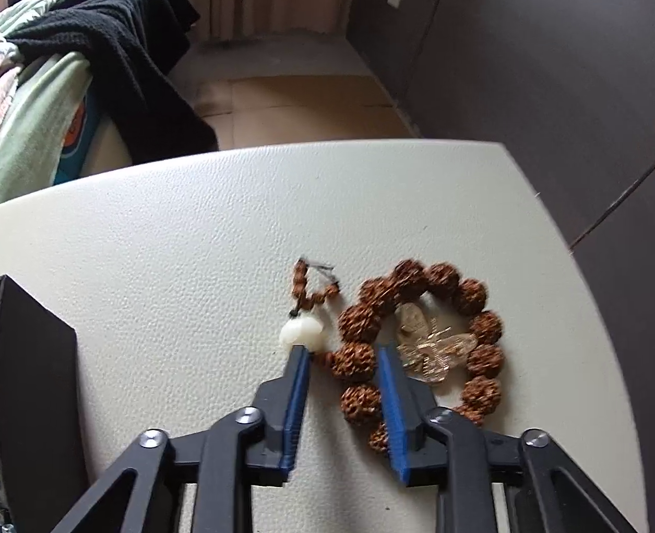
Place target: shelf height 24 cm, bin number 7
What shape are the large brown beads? Round
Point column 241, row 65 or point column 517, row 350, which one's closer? point column 517, row 350
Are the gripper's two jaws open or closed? Open
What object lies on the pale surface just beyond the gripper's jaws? A beaded bracelet
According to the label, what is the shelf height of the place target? 24 cm
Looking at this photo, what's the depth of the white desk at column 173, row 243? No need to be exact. 154 mm
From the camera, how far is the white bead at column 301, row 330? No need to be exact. 132 mm
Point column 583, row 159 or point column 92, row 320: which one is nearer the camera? point column 92, row 320
